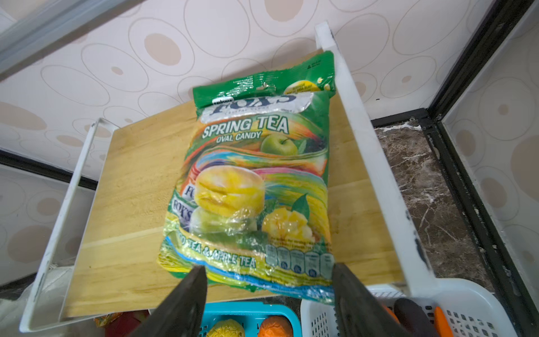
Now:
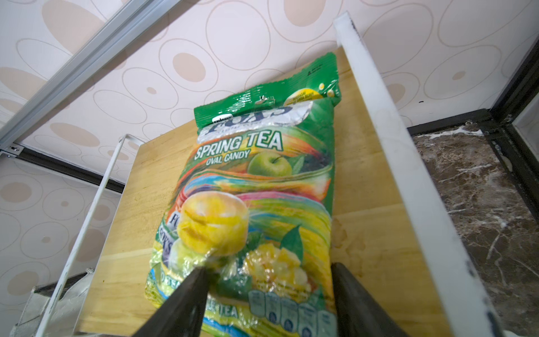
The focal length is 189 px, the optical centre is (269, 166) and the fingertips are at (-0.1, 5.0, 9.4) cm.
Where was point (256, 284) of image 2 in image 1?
[270, 240]
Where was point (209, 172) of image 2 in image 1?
[221, 149]
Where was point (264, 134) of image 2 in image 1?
[273, 118]
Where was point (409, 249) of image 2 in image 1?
[371, 211]
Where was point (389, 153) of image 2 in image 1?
[360, 142]
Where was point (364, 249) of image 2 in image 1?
[339, 213]
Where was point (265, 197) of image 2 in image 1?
[277, 172]
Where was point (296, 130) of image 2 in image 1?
[300, 116]
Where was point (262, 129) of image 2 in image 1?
[271, 114]
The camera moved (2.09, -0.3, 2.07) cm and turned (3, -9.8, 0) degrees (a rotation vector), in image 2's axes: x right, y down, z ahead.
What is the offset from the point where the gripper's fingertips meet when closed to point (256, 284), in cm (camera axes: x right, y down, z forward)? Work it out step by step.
Match in image 1: (270, 240)
Lens distortion: small
Corrected for the turn = (270, 240) rotated by (-3, 9.8, 0) degrees = (303, 253)
Disparity in x = 303 - 256 = 47 px
Pixels from centre = 303 - 269 = 34 px
Depth = (focal length * move right - pixels from centre * move ahead) / disparity = (189 * 2.09 - 34 * 2.07) / 47 = (395.01 - 70.38) / 47 = 324.63 / 47 = 6.9 cm
Right of the camera ~ -0.5 cm
Down from the camera ~ 4.0 cm
From the fingertips = (right, down, depth) - fingertips = (-0.5, 4.0, 6.9) - (-0.1, 5.0, 9.4) = (-0.4, -1.0, -2.5) cm
Between the fingers? no
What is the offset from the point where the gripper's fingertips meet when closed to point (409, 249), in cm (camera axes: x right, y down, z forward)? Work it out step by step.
Match in image 1: (371, 211)
Lens distortion: small
Corrected for the turn = (371, 211) rotated by (-3, 9.8, 0) degrees = (420, 228)
Disparity in y = 228 - 249 = -21 px
Pixels from centre = 228 - 166 = 62 px
Depth = (focal length * move down - pixels from centre * move ahead) / disparity = (189 * (-0.3) - 62 * 2.07) / (-21) = (-56.7 - 128.34) / (-21) = -185.04 / (-21) = 8.8 cm
Right of the camera ~ 6.5 cm
Down from the camera ~ 3.6 cm
From the fingertips = (right, down, depth) - fingertips = (6.5, 3.6, 8.8) - (-0.1, 5.0, 9.4) = (6.6, -1.4, -0.6) cm
Between the fingers? no
